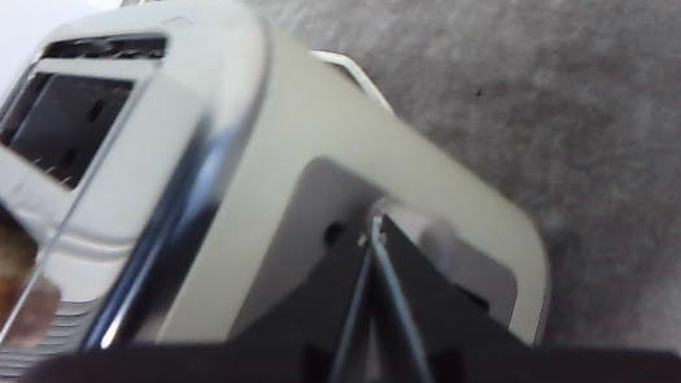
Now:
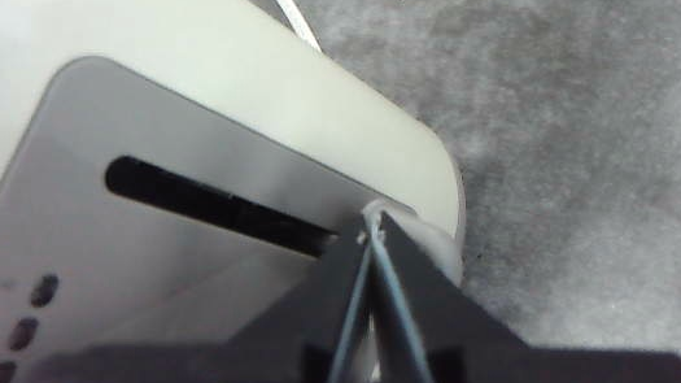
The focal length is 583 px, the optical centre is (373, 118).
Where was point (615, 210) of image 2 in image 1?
[678, 273]
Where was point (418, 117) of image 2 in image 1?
[500, 195]
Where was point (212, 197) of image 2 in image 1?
hidden
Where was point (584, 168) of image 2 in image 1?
[649, 237]
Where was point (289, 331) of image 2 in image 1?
on the gripper
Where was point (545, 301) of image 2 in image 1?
hidden
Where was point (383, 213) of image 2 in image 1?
on the gripper
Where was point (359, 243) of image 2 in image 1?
on the gripper
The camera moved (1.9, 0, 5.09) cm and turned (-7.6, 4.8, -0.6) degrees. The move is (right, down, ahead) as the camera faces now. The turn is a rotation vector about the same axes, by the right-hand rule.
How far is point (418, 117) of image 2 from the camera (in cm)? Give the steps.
Match in image 1: (500, 195)
Lens distortion: small
Without the rotation = (500, 195) rotated by (7.6, -4.8, 0.6) degrees = (448, 118)
Disparity in x = 448 − 418 = 30 px
Pixels from centre = 448 − 373 = 75 px
Depth = (focal length × move right − pixels from centre × move ahead) ÷ disparity = (583 × 1.9 − 75 × 5.09) ÷ 30 = (1107.7 − 381.75) ÷ 30 = 725.95 ÷ 30 = 24.2 cm
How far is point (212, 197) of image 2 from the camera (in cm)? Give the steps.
Match in image 1: hidden, so can't triangulate
Depth ≈ 12.9 cm
